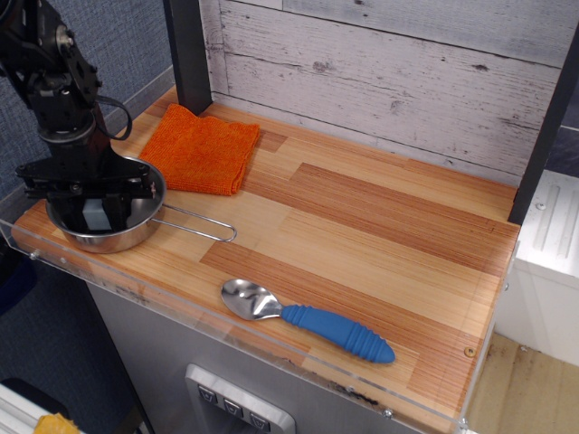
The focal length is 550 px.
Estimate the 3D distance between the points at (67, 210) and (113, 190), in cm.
4.4
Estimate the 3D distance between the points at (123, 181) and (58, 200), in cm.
5.2
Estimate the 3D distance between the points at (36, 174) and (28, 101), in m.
0.067
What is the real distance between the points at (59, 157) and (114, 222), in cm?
7.4
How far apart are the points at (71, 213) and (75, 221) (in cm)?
1.2
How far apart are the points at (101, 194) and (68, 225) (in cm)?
4.4
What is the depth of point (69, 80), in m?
0.375
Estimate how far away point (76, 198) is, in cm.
44.8
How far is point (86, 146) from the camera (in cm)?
40.2
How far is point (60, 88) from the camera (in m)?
0.369
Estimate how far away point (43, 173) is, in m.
0.428
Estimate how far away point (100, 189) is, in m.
0.442
